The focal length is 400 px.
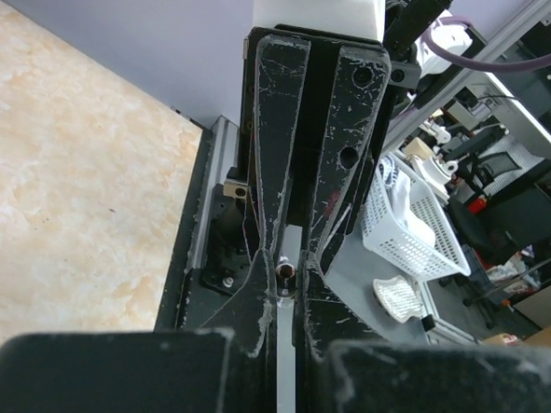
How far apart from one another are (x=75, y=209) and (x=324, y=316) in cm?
43.3

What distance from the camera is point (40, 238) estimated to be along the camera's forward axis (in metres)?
0.405

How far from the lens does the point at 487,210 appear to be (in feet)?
11.521

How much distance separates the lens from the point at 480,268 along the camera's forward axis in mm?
3550

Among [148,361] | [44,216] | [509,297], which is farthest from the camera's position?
[509,297]

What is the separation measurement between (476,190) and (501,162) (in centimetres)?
49.7

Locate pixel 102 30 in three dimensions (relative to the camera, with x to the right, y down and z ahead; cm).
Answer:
(-29.5, -30.0, 69.0)

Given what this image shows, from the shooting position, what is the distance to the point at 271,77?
16.8cm

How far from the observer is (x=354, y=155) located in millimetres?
171

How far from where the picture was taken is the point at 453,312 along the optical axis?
3064 millimetres

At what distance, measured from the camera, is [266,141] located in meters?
0.171

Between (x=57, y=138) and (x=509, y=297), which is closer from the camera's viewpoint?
(x=57, y=138)

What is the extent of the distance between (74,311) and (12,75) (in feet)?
1.086

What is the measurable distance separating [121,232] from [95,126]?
0.177 metres

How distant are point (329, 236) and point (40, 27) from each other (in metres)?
0.645

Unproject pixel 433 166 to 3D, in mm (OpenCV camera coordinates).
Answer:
(560, -142, 1412)

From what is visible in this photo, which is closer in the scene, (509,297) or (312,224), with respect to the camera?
(312,224)

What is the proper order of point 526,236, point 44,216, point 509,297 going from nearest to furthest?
1. point 44,216
2. point 526,236
3. point 509,297

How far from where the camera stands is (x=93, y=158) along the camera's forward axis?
0.521 metres

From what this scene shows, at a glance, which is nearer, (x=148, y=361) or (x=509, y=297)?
(x=148, y=361)

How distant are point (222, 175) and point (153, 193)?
0.516 feet

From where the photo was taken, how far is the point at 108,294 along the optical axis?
0.415m

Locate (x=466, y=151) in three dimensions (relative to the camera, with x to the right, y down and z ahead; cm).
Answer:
(66.3, -19.1, 137.2)
